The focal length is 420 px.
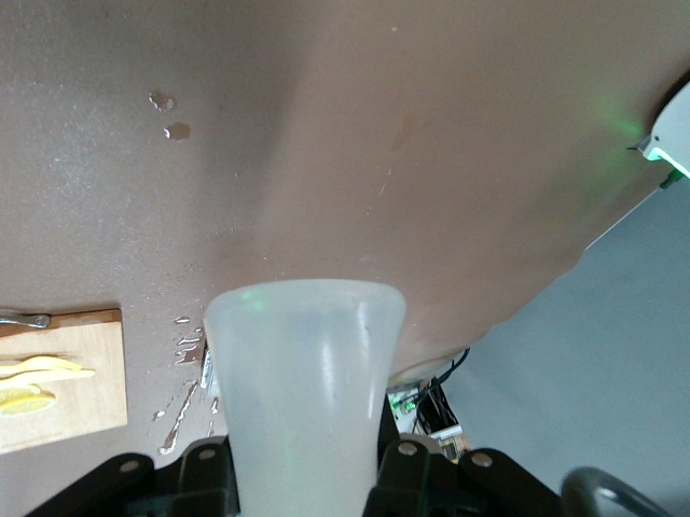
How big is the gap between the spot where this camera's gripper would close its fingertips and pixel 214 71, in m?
0.23

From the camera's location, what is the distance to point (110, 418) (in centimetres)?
62.3

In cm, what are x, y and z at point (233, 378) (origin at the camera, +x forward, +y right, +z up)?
(12.6, -3.4, -3.6)

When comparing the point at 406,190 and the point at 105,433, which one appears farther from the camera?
the point at 105,433

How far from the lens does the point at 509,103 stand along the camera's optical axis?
0.40 meters

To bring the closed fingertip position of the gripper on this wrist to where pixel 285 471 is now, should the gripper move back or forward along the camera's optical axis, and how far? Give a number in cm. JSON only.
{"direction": "back", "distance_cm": 4.8}

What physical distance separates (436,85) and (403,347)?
2.184 ft

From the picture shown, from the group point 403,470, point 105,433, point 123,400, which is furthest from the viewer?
point 105,433

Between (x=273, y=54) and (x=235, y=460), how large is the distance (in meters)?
0.25

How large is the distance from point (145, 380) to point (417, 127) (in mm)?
520

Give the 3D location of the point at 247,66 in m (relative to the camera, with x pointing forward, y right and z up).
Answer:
(0.275, -0.066, 0.129)

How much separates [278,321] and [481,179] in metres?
0.42

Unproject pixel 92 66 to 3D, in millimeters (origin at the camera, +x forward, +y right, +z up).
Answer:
(242, -150, 114)

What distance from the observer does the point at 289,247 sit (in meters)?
0.46

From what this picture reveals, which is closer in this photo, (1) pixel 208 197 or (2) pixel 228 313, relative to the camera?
(2) pixel 228 313

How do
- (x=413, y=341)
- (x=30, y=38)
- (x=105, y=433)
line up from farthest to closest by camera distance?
(x=413, y=341)
(x=105, y=433)
(x=30, y=38)

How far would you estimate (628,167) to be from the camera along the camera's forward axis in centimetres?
59.4

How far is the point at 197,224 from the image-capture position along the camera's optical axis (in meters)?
0.38

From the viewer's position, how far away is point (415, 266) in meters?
0.61

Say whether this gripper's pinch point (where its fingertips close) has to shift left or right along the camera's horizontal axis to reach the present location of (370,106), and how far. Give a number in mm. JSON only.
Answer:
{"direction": "right", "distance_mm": 29}

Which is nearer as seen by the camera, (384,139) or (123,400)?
(384,139)

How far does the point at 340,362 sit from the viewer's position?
120 millimetres

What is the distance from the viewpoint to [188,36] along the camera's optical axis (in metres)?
0.25

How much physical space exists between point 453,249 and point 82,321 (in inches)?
18.50

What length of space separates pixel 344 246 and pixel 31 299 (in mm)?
316

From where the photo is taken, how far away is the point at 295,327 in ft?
0.39

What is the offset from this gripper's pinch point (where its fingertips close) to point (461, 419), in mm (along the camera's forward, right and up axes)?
(1897, 579, -732)
